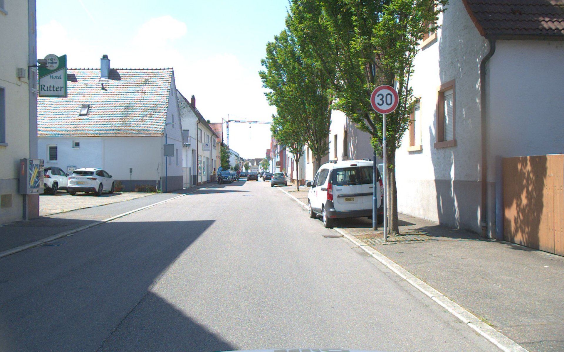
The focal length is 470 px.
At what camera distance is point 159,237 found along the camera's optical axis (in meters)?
11.3

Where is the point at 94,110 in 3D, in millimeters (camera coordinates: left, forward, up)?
(14429, 35618, 4514)

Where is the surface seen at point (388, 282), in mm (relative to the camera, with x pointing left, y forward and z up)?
(-1448, 6743, -1483)

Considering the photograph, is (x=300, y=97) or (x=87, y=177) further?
(x=87, y=177)

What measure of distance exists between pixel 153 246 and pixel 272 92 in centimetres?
1555

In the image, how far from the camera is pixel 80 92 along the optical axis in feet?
120

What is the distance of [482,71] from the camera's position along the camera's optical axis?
10609mm

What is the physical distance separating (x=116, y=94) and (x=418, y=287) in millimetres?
34559

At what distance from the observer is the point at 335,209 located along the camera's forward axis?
13.0 m

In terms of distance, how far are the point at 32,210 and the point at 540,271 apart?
14.3m

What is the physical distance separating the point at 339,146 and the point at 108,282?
71.0ft

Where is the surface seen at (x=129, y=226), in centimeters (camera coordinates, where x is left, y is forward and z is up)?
(457, 1380, -148)

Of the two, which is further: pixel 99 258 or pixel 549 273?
pixel 99 258

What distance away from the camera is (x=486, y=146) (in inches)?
402

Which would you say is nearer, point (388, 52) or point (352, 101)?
point (388, 52)

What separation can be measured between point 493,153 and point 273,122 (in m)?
26.7

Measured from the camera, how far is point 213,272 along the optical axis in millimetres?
7312

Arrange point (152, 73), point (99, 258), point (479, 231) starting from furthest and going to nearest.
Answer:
point (152, 73) → point (479, 231) → point (99, 258)

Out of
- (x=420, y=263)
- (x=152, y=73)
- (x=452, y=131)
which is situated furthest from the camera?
(x=152, y=73)

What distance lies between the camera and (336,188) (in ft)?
42.7

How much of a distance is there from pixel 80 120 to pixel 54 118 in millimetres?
1819

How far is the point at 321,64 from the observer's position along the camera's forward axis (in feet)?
39.6

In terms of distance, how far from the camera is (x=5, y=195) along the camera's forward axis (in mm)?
13553
